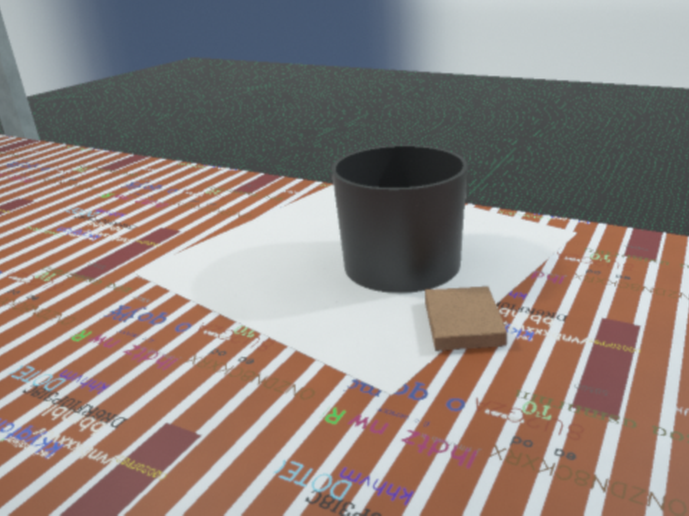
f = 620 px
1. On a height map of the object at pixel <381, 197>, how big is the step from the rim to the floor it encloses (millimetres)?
about 87 millimeters
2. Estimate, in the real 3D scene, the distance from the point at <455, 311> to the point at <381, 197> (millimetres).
about 106 millimeters
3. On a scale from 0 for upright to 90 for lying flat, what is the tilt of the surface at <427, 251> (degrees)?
about 3 deg
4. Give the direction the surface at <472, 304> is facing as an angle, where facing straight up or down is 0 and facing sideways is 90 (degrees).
about 0 deg
